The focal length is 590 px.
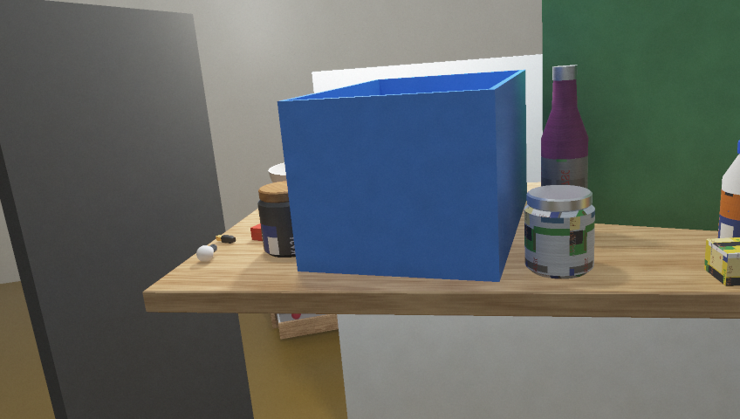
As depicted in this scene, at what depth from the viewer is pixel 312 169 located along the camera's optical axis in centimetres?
72.1

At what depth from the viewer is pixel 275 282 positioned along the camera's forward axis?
2.419 feet

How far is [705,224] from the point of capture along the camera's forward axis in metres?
0.793

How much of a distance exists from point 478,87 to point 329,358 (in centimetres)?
156.4

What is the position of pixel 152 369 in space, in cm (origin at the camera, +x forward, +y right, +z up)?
(101.6, -37.7, -27.7)

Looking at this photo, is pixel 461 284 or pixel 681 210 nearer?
pixel 461 284

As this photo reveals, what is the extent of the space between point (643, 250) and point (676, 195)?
11.6cm

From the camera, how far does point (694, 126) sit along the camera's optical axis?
0.768 metres

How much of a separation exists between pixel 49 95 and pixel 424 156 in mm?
521

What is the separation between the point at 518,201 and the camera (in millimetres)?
886

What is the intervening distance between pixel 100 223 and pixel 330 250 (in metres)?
0.390

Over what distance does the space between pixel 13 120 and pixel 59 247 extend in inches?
7.10

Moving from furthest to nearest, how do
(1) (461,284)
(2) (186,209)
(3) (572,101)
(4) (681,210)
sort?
(2) (186,209) → (4) (681,210) → (3) (572,101) → (1) (461,284)

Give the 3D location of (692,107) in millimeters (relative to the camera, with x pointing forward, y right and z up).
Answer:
(764, 419, 132)

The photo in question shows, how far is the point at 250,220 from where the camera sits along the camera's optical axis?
1.034 meters

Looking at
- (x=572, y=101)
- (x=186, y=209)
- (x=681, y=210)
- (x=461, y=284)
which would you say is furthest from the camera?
(x=186, y=209)

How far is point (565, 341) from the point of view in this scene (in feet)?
5.183

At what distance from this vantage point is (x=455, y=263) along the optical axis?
2.272 feet

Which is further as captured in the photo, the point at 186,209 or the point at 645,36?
the point at 186,209

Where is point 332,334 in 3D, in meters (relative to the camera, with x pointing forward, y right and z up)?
(2.492, -0.157, -0.531)

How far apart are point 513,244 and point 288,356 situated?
1.712 meters

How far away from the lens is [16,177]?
73.7 cm
